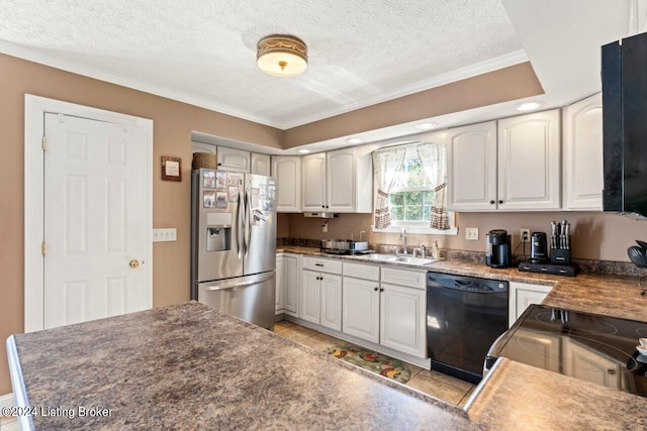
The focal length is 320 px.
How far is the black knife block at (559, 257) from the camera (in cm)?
234.8
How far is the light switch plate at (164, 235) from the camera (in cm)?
288.1
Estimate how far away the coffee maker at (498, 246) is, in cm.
259.4
